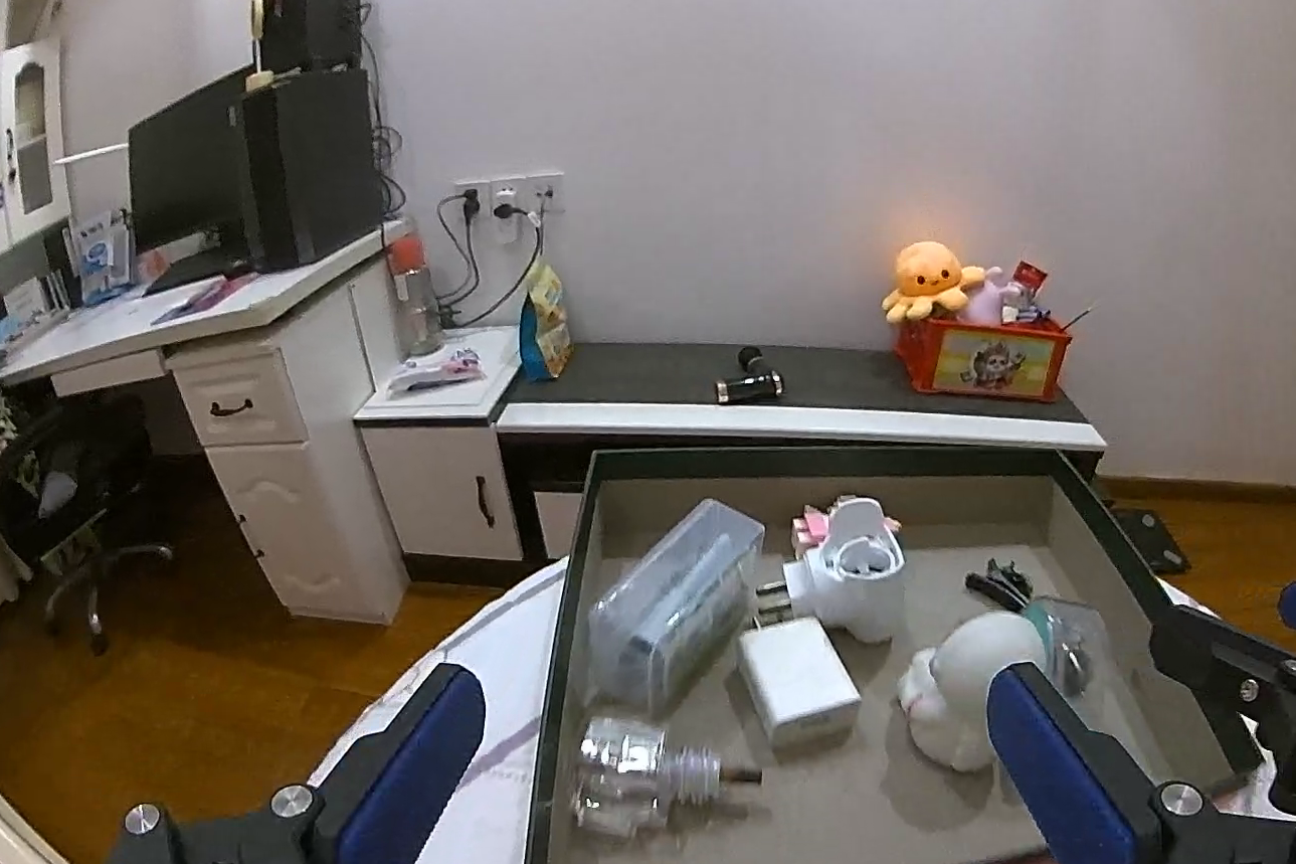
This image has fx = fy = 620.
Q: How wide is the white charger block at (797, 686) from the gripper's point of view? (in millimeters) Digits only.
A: 42
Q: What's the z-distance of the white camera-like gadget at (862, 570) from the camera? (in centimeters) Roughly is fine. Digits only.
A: 28
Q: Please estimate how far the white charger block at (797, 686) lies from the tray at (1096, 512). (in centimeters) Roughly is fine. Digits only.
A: 20
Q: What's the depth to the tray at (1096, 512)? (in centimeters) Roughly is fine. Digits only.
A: 30
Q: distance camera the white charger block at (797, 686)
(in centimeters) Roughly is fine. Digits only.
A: 25
